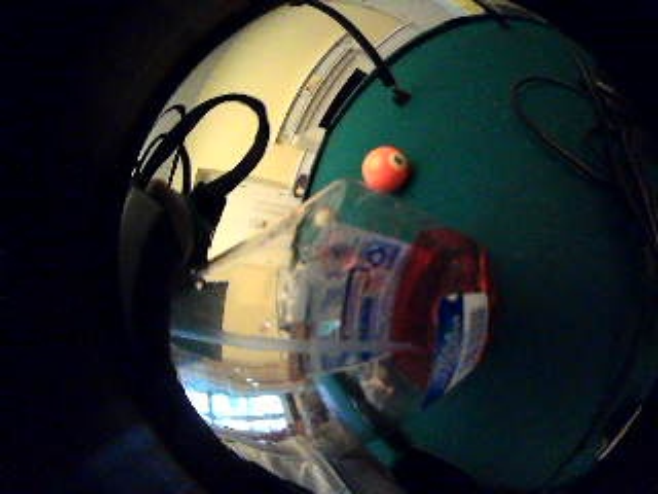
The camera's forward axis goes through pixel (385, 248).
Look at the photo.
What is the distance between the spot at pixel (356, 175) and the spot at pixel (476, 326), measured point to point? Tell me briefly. 37.2 centimetres or so.
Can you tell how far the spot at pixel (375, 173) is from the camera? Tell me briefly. Close to 18.1 centimetres.
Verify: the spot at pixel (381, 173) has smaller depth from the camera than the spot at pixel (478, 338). no
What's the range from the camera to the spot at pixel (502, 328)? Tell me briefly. 9.5 centimetres.
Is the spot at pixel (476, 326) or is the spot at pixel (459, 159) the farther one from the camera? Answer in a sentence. It would be the spot at pixel (459, 159).
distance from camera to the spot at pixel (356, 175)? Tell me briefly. About 36.0 centimetres from the camera.
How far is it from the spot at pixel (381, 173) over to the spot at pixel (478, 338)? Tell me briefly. Looks like 17.9 centimetres.
